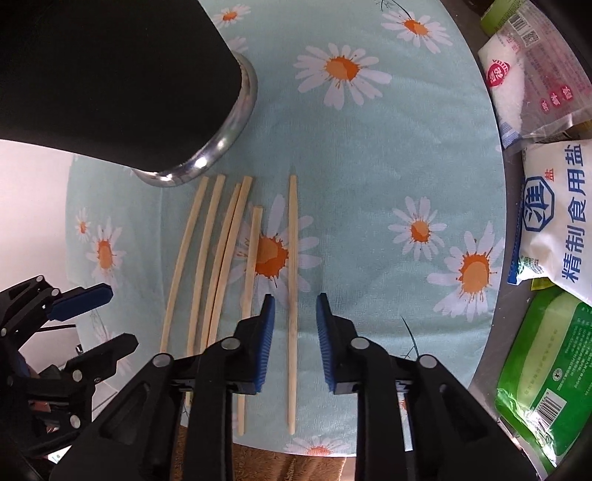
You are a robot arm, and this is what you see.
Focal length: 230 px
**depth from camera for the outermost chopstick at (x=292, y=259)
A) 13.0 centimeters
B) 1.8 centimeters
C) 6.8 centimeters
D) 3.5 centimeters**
A

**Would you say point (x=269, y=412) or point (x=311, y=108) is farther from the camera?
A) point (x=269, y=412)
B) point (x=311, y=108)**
A

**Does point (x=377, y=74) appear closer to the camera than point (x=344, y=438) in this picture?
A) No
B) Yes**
B

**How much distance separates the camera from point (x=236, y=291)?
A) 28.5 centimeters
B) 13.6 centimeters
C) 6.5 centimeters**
B

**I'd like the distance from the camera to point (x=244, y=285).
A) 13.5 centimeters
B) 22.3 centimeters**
A

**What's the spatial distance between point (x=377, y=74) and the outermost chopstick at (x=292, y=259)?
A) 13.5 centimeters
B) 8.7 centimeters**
A

